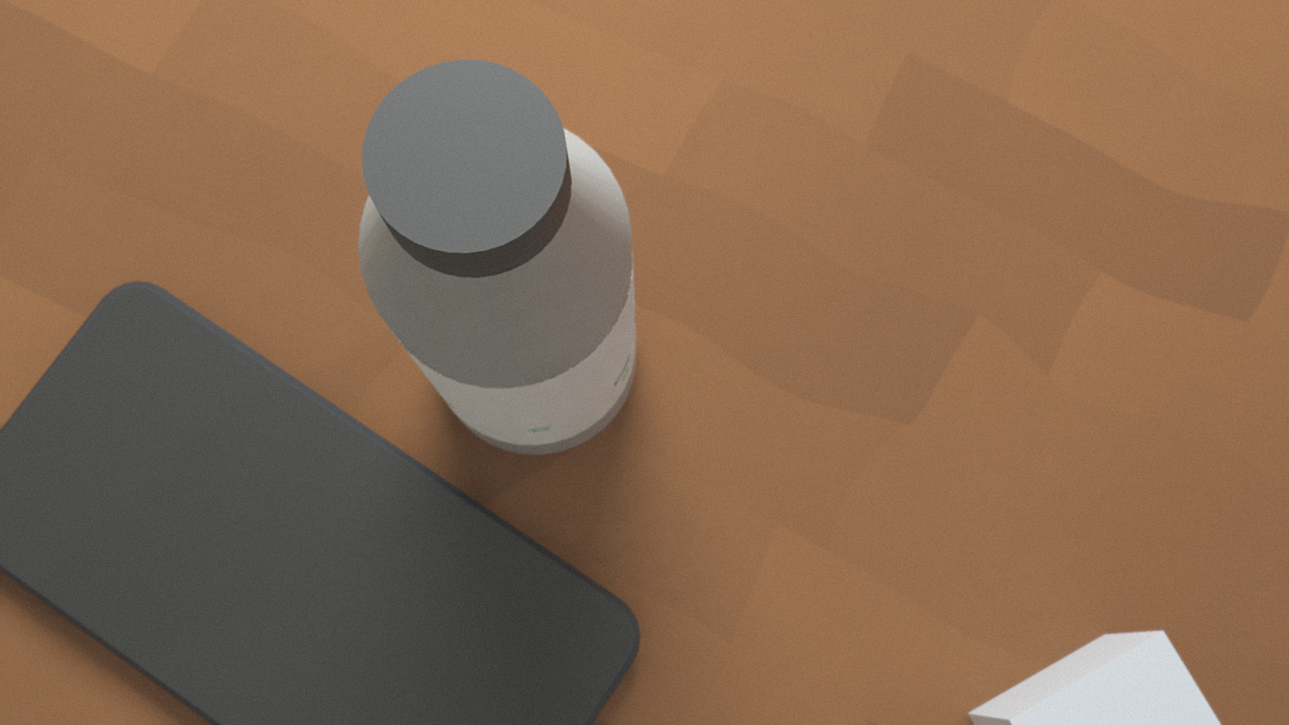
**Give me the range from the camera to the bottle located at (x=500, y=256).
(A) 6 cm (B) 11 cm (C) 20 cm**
C

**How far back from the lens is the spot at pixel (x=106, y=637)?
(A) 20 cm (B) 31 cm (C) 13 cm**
B

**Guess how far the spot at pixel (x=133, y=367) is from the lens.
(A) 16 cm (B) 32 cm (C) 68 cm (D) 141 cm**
B

